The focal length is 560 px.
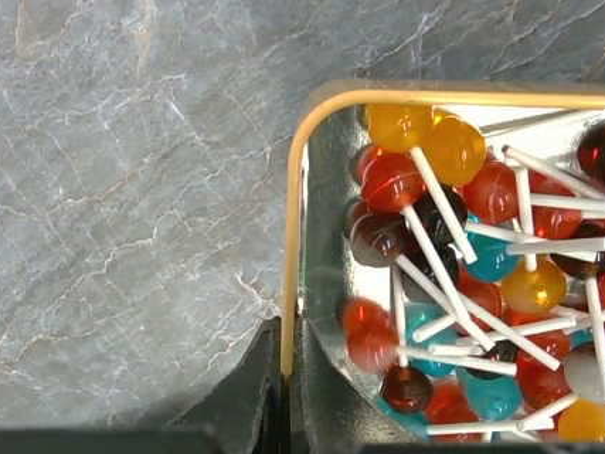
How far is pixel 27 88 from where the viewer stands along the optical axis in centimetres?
20.8

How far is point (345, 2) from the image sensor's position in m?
0.17

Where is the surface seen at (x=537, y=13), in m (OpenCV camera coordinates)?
(0.067, -0.060, 0.162)

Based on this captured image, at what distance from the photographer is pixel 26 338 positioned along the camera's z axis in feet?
0.79

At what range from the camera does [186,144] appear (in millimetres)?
198

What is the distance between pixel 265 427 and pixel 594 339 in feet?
0.36

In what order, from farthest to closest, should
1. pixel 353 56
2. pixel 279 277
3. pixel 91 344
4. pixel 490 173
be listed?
pixel 91 344 → pixel 279 277 → pixel 353 56 → pixel 490 173

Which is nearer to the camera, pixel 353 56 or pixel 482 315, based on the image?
pixel 482 315

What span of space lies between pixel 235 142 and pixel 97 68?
0.06m

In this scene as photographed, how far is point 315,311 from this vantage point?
0.552ft

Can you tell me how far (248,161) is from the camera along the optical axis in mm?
194

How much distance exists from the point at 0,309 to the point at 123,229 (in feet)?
0.26

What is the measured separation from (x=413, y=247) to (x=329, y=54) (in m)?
0.07

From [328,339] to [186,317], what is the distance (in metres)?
0.07

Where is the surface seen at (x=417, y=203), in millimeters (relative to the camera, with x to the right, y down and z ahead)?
(30, -6, 145)

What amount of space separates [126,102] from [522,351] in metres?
0.15

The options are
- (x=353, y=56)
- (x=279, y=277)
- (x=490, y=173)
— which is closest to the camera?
(x=490, y=173)

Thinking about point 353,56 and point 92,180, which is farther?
point 92,180

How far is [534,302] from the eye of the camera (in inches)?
5.83

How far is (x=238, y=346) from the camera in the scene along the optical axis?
0.701ft

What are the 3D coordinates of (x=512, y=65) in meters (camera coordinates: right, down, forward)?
(0.062, -0.047, 0.167)

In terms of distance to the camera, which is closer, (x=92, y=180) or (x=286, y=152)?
(x=286, y=152)

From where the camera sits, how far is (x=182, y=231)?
8.16 inches
